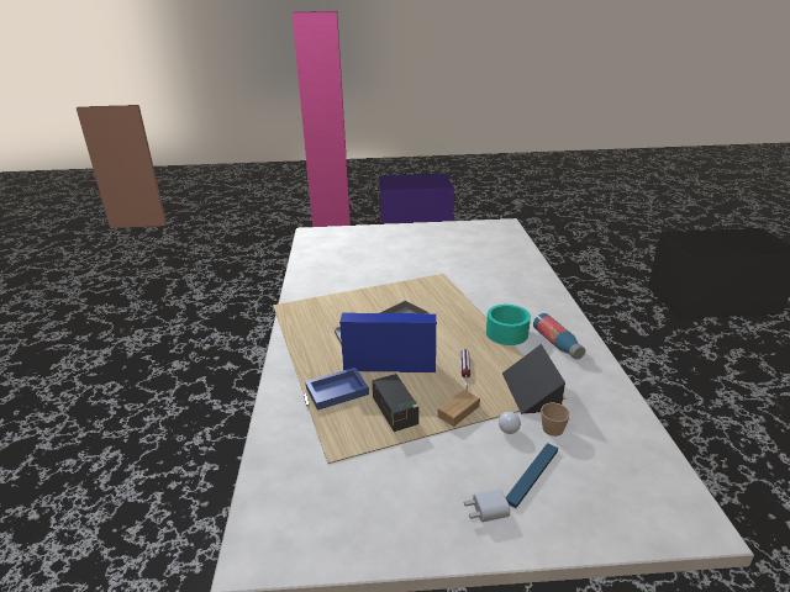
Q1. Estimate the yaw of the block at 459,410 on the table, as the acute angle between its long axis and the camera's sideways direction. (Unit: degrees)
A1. 46°

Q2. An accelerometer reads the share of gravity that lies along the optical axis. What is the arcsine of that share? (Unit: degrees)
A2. 29°

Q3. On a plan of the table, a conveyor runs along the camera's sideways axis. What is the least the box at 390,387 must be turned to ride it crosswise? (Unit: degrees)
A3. 22°

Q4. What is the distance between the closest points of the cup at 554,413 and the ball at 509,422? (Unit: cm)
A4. 4 cm

